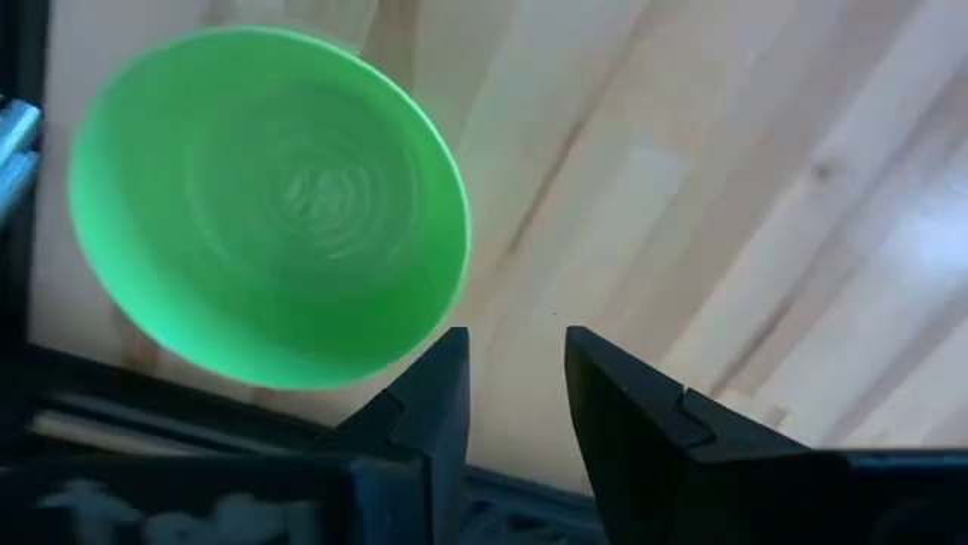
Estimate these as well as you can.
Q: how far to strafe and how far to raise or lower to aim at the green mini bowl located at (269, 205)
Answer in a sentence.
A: That's 93 mm to the left and 12 mm up.
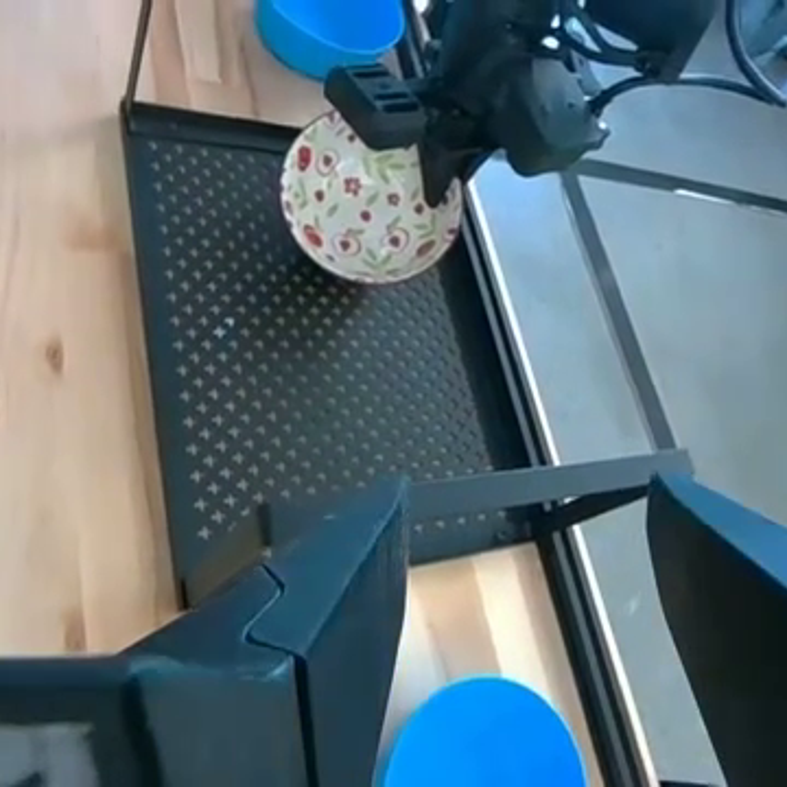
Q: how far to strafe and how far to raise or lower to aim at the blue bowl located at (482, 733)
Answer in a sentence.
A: That's 9 mm to the left and 256 mm down.
